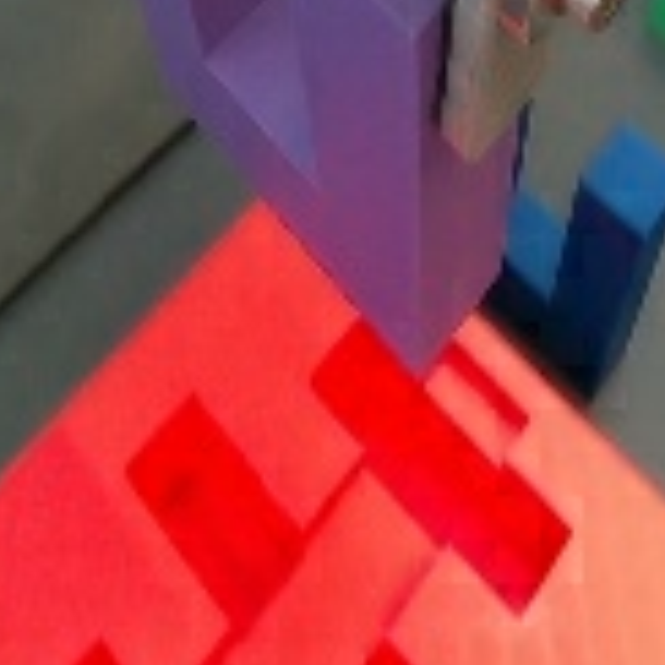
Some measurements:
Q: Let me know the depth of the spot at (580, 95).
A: about 469 mm
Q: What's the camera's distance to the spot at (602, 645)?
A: about 300 mm
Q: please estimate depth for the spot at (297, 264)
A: about 365 mm
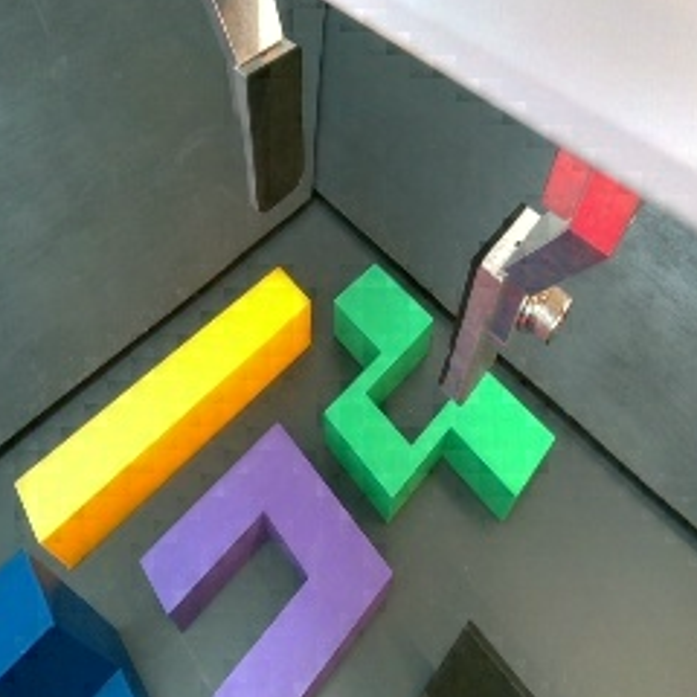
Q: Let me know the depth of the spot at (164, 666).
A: about 246 mm
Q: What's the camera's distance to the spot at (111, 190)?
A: about 330 mm
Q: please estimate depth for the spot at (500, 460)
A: about 282 mm
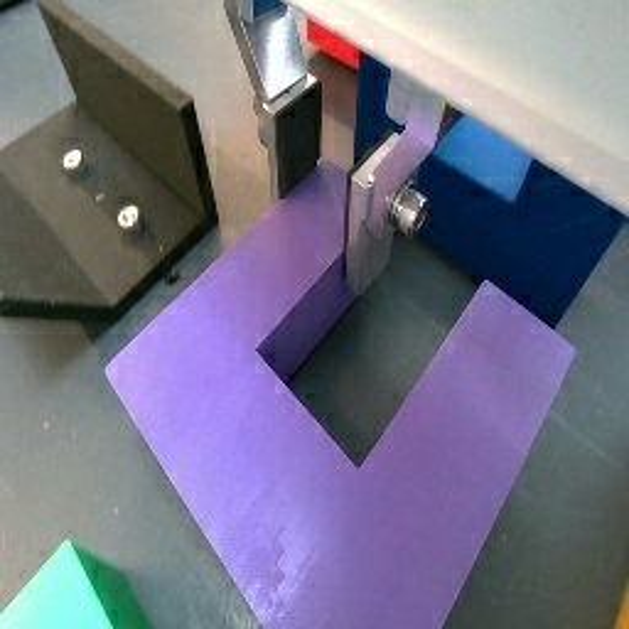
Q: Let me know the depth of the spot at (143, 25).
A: about 280 mm
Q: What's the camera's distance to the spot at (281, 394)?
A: about 119 mm
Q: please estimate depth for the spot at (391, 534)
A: about 101 mm
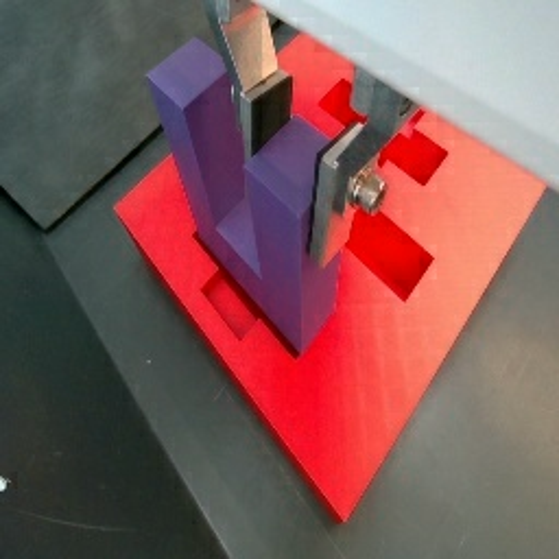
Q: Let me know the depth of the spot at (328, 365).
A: about 203 mm
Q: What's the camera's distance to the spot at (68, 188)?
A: about 334 mm
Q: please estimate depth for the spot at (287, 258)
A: about 153 mm
